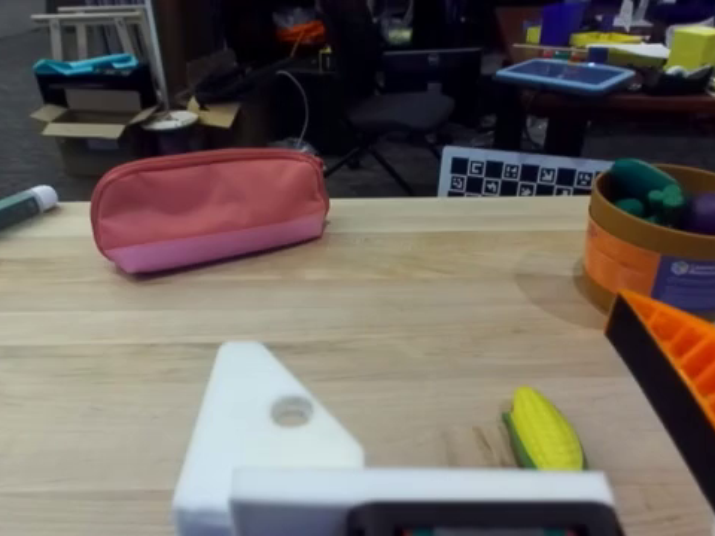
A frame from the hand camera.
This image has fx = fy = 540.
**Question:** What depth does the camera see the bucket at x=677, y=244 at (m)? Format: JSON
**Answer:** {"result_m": 0.40}

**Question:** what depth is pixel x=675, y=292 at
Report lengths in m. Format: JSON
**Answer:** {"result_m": 0.42}

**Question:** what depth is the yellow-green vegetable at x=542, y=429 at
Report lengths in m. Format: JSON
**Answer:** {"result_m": 0.33}

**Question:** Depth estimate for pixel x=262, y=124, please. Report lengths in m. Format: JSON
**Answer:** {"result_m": 3.26}

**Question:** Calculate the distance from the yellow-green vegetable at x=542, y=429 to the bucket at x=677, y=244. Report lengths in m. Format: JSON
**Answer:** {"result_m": 0.18}

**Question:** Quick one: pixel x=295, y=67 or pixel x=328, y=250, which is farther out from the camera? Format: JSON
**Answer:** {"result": "pixel x=295, y=67"}

